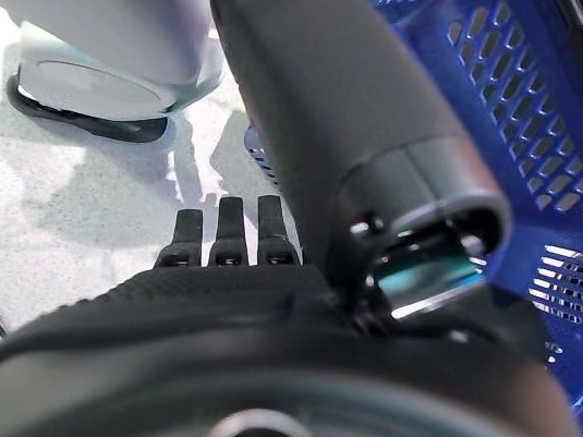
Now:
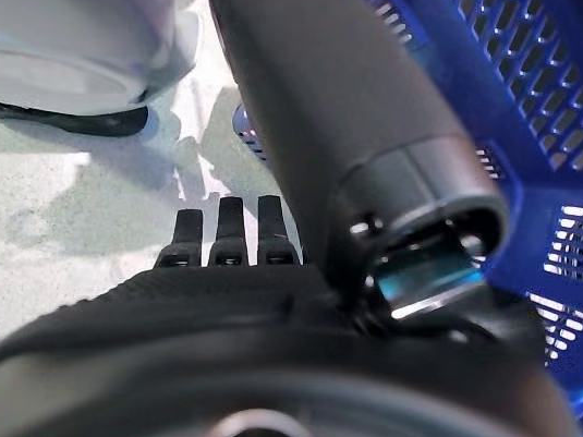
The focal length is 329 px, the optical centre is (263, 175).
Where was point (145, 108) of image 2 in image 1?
[165, 118]
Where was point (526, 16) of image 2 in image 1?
[519, 69]
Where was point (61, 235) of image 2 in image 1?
[75, 230]
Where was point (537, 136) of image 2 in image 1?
[525, 177]
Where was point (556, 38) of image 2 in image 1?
[545, 91]
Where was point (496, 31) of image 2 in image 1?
[491, 79]
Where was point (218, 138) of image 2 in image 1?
[228, 151]
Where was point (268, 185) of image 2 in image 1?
hidden
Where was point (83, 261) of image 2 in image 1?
[93, 255]
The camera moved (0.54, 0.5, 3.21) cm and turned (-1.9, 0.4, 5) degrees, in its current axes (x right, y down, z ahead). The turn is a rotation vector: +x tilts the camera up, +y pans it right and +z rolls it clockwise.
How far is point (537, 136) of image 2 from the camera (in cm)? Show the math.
In image 1: (525, 177)
Lens distortion: small
Without the rotation = (525, 177) rotated by (1.9, -0.4, -5) degrees = (520, 143)
Disparity in x = 520 - 537 = -17 px
Pixels from centre = 520 - 263 = 257 px
Depth = (focal length * move right - pixels from centre * move ahead) / disparity = (329 * 0.54 - 257 * 3.21) / (-17) = (177.66 - 824.97) / (-17) = -647.31 / (-17) = 38.1 cm
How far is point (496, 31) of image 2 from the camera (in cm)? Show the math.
In image 1: (491, 79)
Lens distortion: small
Without the rotation = (491, 79) rotated by (1.9, -0.4, -5) degrees = (480, 48)
Disparity in y = 48 - 31 = 17 px
Pixels from centre = 48 - 175 = -127 px
Depth = (focal length * move down - pixels from centre * move ahead) / disparity = (329 * 0.5 - (-127) * 3.21) / 17 = (164.5 - (-407.67)) / 17 = 572.17 / 17 = 33.7 cm
